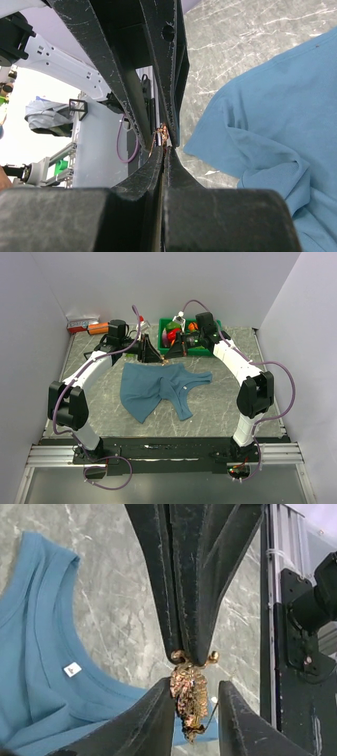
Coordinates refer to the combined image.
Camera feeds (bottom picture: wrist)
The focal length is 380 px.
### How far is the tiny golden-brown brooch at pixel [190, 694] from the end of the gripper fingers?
~1.3 centimetres

